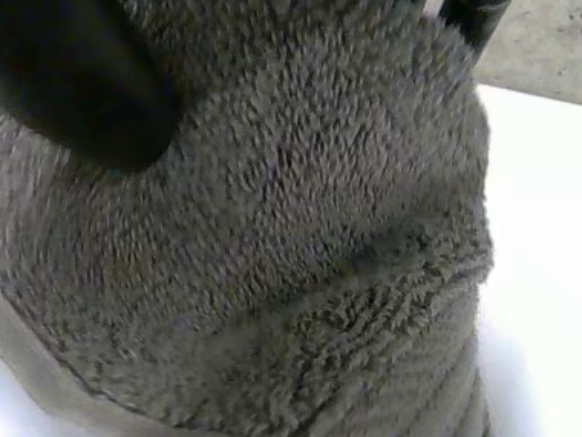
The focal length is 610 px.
In this photo, of the surface at (x=521, y=230) and the surface at (x=578, y=131), the more distant one is the surface at (x=578, y=131).
Of the surface at (x=529, y=321) and the surface at (x=492, y=95), nearest the camera position is the surface at (x=529, y=321).
The distance from the camera to the surface at (x=559, y=74) is 59.9 centimetres.
The surface at (x=503, y=393) sits 28.9 centimetres from the camera.
By my estimate, the surface at (x=530, y=11) is 59.1 centimetres from the camera.
The distance separating the surface at (x=503, y=393) and the surface at (x=530, y=11) is roughly 42.7 centimetres.
